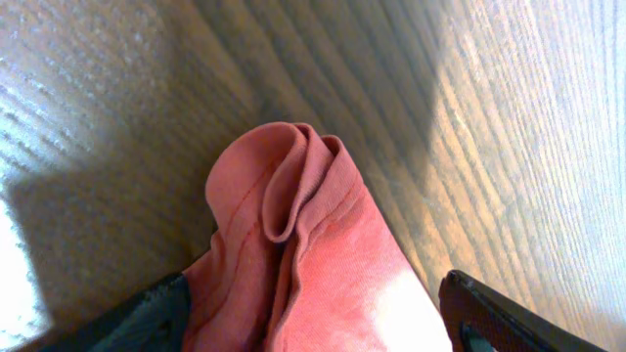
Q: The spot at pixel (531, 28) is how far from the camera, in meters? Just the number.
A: 0.168
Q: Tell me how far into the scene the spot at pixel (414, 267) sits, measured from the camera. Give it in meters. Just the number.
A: 0.161
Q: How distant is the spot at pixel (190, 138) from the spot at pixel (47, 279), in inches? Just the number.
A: 2.1
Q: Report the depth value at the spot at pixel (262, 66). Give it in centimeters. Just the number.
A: 10.0
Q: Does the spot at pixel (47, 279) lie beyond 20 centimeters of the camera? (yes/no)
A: no
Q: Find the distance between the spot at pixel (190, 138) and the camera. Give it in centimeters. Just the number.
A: 9.4
